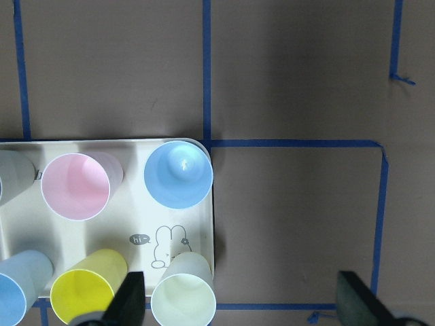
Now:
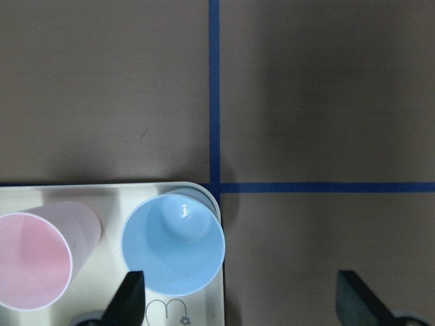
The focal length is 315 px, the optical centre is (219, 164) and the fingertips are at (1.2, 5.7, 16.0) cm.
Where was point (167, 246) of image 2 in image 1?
[172, 184]
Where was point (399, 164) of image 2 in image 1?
[342, 126]
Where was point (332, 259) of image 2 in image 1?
[292, 196]
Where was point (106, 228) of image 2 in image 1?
[126, 173]
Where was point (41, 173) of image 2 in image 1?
[77, 131]
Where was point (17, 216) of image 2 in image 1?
[68, 156]
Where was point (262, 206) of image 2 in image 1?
[241, 157]
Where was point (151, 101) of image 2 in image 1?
[159, 78]
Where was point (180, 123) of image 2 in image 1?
[181, 95]
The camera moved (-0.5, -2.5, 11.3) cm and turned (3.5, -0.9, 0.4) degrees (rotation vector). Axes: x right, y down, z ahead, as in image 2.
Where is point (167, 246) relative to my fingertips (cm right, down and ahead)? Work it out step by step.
In image 1: (172, 184)
Lens distortion: small
Corrected for the turn = (172, 184) rotated by (-3.5, 0.9, -0.4) degrees = (177, 204)
Shift in y = 204 - 246 = -42 px
Pixels from centre = 204 - 164 = 40 px
Depth = (focal length * move down - pixels from centre * move ahead) / shift = (315 * (-2.5) - 40 * 11.3) / (-42) = (-787.5 - 452) / (-42) = -1239.5 / (-42) = 29.5 cm
Right of the camera = (x - centre x) * depth / focal length = (167 - 219) * 29.5 / 315 = -4.9 cm
Down from the camera = (y - centre y) * depth / focal length = (246 - 164) * 29.5 / 315 = 7.7 cm
Offset = (right, down, depth) - fingertips = (-4.9, 7.7, 29.5) - (1.2, 5.7, 16.0) = (-6.1, 2.0, 13.5) cm
Between the fingers? no
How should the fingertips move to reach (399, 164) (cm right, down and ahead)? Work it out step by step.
In image 1: (342, 126)
Lens distortion: small
Corrected for the turn = (342, 126) rotated by (-3.5, 0.9, -0.4) degrees = (347, 144)
Shift in x = 347 - 399 = -52 px
Pixels from centre = 347 - 219 = 128 px
Depth = (focal length * move right - pixels from centre * move ahead) / shift = (315 * (-0.5) - 128 * 11.3) / (-52) = (-157.5 - 1446.4) / (-52) = -1603.9 / (-52) = 30.8 cm
Right of the camera = (x - centre x) * depth / focal length = (399 - 219) * 30.8 / 315 = 17.6 cm
Down from the camera = (y - centre y) * depth / focal length = (164 - 164) * 30.8 / 315 = 0.0 cm
Offset = (right, down, depth) - fingertips = (17.6, 0.0, 30.8) - (1.2, 5.7, 16.0) = (16.4, -5.7, 14.8) cm
Between the fingers? no
